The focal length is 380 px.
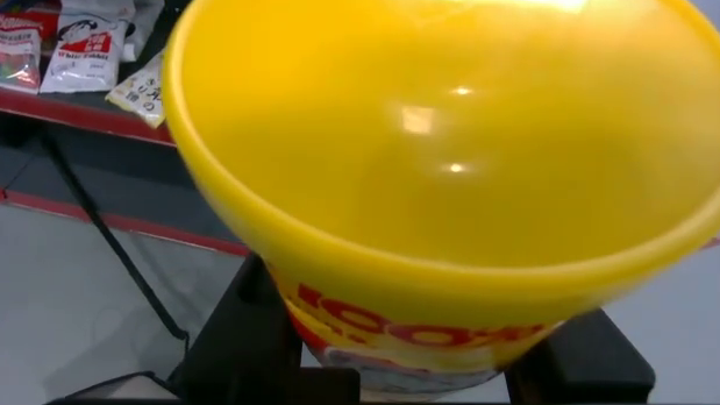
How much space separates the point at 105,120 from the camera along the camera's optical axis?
0.701 meters

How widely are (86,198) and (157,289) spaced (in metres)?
0.318

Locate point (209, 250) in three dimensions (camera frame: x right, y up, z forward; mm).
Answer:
(-421, -137, 1078)

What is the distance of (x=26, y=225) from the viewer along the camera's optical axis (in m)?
1.103

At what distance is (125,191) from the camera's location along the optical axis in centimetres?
106.3

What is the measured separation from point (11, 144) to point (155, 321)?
68.5cm

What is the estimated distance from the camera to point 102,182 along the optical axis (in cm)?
107.4

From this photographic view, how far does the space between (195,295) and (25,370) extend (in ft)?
1.408

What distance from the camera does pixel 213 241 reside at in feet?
3.347

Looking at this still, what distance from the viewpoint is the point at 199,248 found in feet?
3.547

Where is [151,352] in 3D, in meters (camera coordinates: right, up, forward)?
(-0.530, -0.382, 0.977)

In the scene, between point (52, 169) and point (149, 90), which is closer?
point (149, 90)

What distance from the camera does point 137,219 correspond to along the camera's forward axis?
1.029m

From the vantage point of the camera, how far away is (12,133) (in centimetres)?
109.6

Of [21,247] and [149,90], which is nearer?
[149,90]

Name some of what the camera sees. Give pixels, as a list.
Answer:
- yellow lid (444, 146)

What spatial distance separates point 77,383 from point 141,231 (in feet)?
1.289
